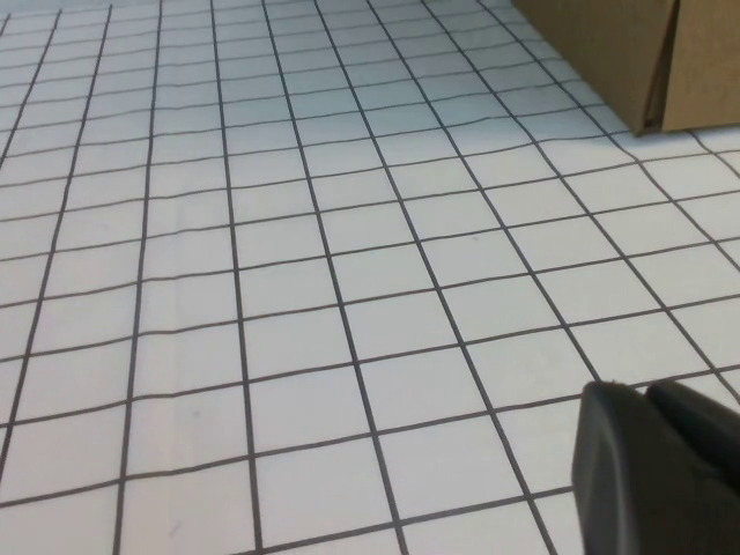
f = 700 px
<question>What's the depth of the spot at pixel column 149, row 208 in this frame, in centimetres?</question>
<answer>39.1 centimetres.</answer>
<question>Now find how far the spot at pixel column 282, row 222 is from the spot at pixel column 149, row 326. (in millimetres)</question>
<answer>95 millimetres or so.</answer>
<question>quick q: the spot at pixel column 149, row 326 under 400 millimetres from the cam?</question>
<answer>yes</answer>
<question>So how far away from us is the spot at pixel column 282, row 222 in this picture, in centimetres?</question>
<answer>Maybe 37.6 centimetres.</answer>
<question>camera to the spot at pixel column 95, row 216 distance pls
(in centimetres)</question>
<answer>38.7 centimetres.</answer>
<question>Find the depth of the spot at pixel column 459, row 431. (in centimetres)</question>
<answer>26.8 centimetres, roughly.</answer>
